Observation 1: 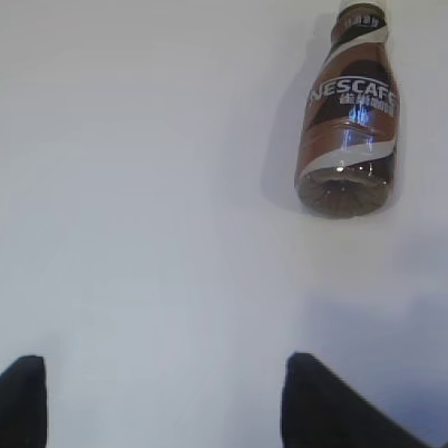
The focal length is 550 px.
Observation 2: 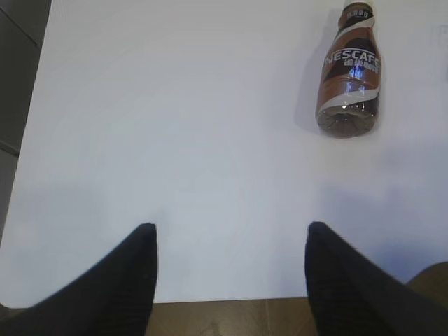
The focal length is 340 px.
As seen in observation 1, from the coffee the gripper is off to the left.
